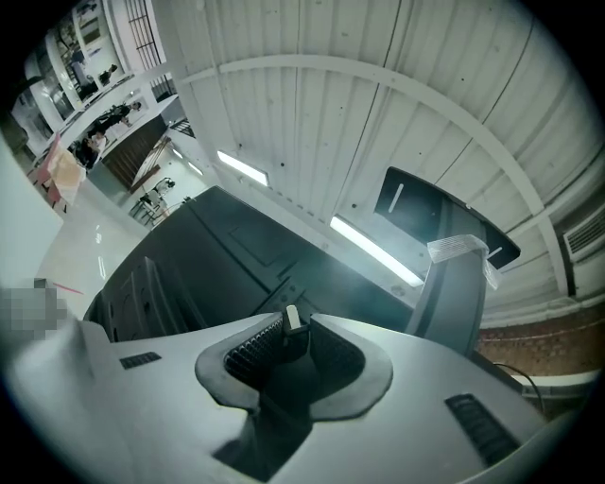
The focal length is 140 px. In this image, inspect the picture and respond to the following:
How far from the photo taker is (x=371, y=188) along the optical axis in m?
1.391

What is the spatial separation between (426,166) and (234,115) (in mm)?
2492

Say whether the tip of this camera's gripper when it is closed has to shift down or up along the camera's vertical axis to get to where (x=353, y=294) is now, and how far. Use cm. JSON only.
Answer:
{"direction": "down", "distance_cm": 3.2}

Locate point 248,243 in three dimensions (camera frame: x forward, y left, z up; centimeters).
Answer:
(27.7, 10.4, -0.4)

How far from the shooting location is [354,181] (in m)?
1.477

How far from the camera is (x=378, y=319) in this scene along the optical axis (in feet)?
0.615

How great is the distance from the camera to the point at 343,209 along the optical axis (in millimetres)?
1934

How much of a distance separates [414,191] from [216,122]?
10.399 feet

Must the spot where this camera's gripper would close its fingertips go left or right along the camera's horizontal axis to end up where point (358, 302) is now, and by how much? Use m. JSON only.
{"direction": "right", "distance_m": 0.098}

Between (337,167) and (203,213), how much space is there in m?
1.505

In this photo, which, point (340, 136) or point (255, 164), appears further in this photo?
point (255, 164)

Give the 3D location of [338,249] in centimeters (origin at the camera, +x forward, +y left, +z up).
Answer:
(294.2, -79.4, -16.1)

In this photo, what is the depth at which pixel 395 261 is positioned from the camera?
55.17 inches

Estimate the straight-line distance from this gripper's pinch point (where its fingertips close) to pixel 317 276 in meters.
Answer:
0.133

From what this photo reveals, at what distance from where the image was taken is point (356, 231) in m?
1.484

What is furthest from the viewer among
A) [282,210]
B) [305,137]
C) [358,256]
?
[282,210]

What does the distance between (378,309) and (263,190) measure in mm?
3171

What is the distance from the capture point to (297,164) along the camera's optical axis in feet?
5.912

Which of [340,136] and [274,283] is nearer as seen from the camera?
[274,283]

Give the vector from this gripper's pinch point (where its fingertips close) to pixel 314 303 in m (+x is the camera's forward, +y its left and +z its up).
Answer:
(0.094, -0.027, -0.038)

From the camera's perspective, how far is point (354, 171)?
1.374 m

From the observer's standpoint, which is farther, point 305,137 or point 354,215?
point 354,215

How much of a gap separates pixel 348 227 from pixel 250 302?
148.1 cm

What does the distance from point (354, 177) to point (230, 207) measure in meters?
1.442

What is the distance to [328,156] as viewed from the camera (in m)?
1.426

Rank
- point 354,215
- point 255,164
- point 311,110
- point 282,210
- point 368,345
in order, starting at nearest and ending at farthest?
point 368,345 → point 311,110 → point 354,215 → point 255,164 → point 282,210

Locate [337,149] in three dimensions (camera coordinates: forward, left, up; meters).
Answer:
(1.300, -0.368, 0.929)
